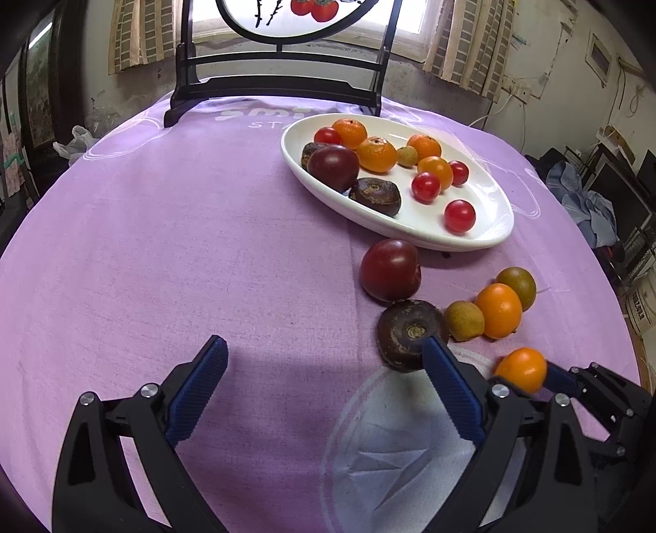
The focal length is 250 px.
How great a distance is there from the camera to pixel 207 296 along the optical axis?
0.142m

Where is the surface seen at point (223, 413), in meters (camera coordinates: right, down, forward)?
(-0.051, 0.072, 0.104)

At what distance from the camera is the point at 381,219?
153mm

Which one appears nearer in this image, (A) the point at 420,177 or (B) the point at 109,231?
(B) the point at 109,231

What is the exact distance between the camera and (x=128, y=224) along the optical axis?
0.164 m

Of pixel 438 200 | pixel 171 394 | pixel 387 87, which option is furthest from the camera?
pixel 387 87

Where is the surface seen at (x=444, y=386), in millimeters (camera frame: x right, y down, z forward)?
(49, 47, 86)

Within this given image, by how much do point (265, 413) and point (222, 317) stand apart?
0.060 meters

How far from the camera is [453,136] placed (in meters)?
0.377

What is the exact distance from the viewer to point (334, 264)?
17.2 centimetres

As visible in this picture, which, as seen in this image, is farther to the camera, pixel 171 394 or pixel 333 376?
pixel 333 376

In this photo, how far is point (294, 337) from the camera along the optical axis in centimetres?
13.7

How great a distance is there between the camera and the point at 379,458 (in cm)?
10.0

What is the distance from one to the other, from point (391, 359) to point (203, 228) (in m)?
0.157

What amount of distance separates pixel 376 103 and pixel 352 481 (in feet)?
1.443

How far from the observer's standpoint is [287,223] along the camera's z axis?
19.0 centimetres

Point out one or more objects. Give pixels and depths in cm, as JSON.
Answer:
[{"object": "dark brown flat fruit", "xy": [411, 332], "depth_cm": 12.9}]

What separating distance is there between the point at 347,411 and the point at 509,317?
4.74 inches
